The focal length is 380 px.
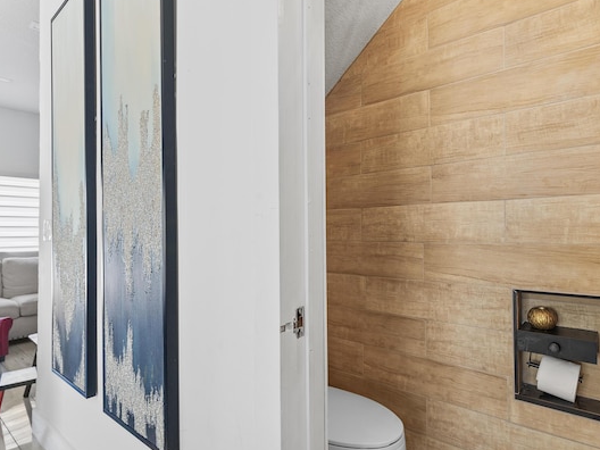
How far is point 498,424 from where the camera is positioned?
1.47 meters

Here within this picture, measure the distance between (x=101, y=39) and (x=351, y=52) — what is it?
1147 mm

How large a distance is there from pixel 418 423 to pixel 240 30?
1.71 meters

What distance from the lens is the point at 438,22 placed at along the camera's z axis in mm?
1660

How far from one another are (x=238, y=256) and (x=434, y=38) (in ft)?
4.69

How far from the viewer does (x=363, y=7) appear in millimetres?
1740

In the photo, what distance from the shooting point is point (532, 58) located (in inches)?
55.8

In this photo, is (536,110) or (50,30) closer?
(536,110)

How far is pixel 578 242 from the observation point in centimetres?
131

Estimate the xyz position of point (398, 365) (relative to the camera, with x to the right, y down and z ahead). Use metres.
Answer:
(0.47, 0.67, 1.78)

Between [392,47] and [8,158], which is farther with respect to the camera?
[8,158]

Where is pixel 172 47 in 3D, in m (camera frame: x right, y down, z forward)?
(-0.34, -0.48, 1.03)

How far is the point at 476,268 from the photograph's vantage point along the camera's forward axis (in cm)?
154

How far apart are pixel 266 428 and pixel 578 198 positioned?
1.30 m

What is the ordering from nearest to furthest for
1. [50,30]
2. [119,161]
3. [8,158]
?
[119,161], [50,30], [8,158]

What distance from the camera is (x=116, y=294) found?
127 cm

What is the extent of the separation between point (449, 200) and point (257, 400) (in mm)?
1206

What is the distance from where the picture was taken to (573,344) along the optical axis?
1.31 m

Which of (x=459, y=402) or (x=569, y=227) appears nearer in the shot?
(x=569, y=227)

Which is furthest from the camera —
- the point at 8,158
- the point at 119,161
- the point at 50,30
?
the point at 8,158

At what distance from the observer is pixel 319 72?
863 mm

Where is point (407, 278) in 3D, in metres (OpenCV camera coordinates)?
(0.50, 0.25, 1.75)

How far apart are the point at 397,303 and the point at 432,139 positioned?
0.78 meters
